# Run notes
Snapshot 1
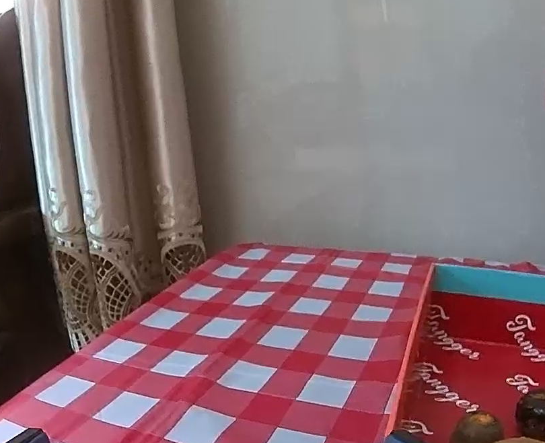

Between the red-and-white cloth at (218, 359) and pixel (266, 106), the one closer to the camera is the red-and-white cloth at (218, 359).
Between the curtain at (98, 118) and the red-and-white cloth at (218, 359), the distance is 36.4 cm.
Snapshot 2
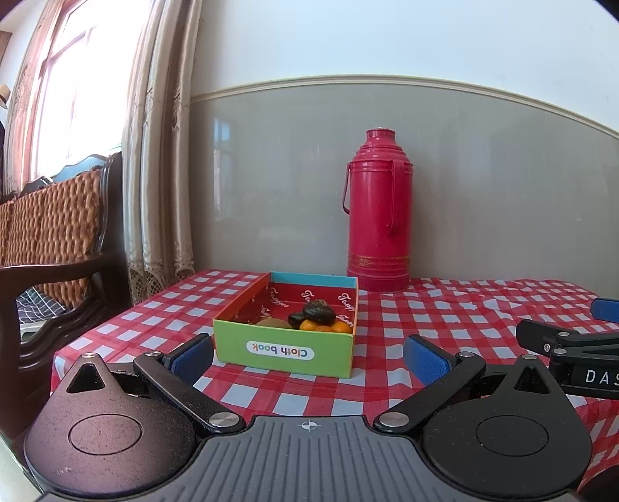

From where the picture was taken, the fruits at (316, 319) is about 38.3 cm away.
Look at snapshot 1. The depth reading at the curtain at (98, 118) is 57.9 cm.
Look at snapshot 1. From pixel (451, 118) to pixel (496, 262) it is 17.6 cm.
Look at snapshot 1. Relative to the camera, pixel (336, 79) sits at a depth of 61.3 cm.
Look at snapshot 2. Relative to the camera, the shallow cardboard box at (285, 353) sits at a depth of 31.8 cm.
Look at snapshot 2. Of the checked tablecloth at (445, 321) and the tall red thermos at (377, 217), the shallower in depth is the checked tablecloth.
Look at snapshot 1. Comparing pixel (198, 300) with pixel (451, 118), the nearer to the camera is pixel (198, 300).
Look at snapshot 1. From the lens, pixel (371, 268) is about 53.8 cm away.
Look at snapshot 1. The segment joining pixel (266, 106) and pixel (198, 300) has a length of 30.1 cm.
